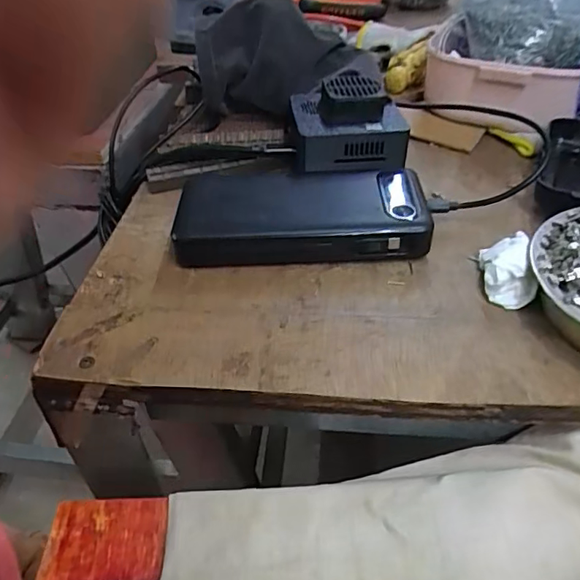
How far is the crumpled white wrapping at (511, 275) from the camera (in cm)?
29.3
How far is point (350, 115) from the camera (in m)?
0.348
